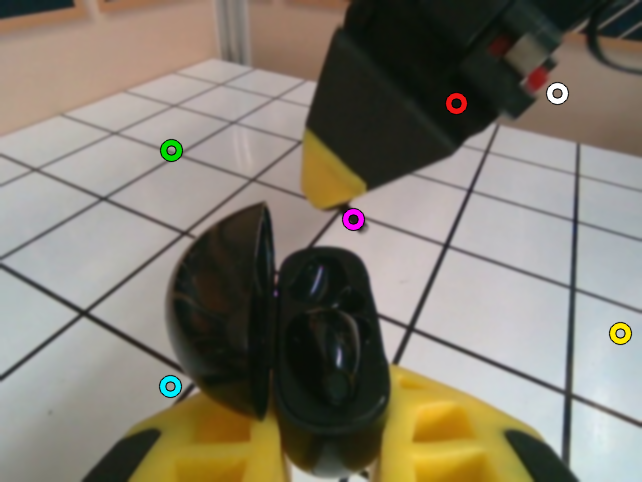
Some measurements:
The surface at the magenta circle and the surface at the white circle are 503 millimeters apart.
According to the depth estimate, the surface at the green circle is 447 millimeters from the camera.
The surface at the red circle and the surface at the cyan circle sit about 211 millimeters from each other.
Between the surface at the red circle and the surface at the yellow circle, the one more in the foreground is the surface at the red circle.
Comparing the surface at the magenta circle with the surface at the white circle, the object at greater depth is the surface at the white circle.
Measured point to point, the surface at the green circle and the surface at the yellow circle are 447 millimeters apart.
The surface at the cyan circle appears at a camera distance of 231 millimeters.
